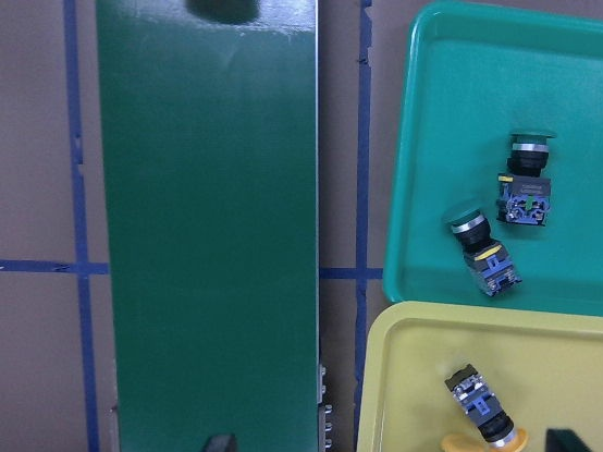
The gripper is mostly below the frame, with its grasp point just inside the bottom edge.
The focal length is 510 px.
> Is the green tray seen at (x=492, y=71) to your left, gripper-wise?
no
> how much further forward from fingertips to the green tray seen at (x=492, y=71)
0.286 meters or so.
